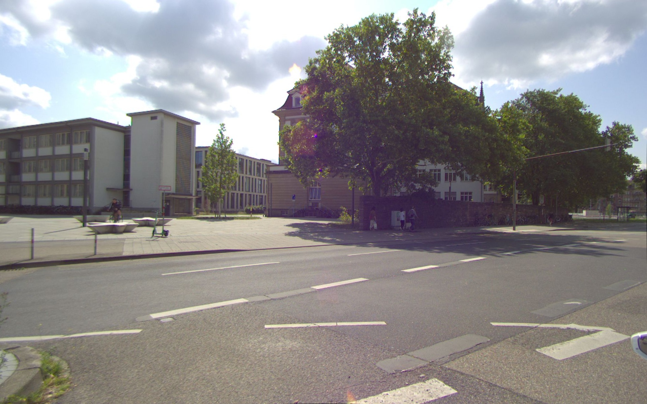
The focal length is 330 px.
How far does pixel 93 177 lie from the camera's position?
135ft

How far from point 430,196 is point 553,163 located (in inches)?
887

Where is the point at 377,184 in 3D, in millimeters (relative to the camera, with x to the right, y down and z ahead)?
(4408, -1625, 28272)

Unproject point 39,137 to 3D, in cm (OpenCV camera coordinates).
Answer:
(-3877, -874, 4486)

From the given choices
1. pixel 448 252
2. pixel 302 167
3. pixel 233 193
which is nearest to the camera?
pixel 448 252

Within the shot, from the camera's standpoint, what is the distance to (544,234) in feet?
64.6

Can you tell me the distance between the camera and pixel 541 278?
276 inches

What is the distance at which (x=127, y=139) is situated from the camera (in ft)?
155

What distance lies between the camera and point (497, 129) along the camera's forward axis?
21.8 metres

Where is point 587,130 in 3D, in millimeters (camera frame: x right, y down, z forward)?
(35383, -9665, 44852)

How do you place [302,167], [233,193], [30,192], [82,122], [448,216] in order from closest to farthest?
1. [302,167]
2. [448,216]
3. [82,122]
4. [30,192]
5. [233,193]

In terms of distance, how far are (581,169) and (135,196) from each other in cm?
5598

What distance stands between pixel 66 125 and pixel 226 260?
46125 mm

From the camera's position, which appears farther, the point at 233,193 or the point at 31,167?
the point at 233,193

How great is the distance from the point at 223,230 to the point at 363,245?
840 cm

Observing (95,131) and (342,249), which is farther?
(95,131)

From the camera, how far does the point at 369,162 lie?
28264 millimetres

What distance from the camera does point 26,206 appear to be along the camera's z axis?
137 ft

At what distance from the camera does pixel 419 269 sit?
318 inches

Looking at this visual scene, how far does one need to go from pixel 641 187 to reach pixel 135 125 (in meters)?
100

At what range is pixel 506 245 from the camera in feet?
45.5

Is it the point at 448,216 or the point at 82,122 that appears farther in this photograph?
the point at 82,122

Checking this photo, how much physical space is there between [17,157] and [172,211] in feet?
78.5
